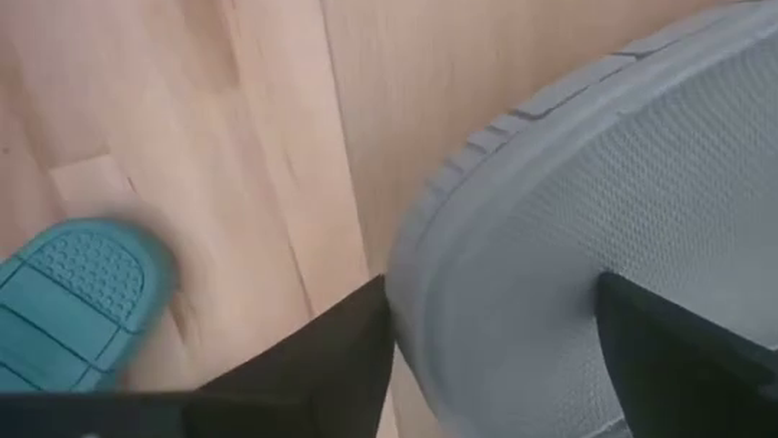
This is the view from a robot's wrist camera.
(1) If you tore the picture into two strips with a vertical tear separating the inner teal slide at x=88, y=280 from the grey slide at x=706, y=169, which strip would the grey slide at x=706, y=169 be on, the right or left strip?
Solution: right
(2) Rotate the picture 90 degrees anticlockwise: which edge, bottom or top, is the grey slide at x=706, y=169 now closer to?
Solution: top
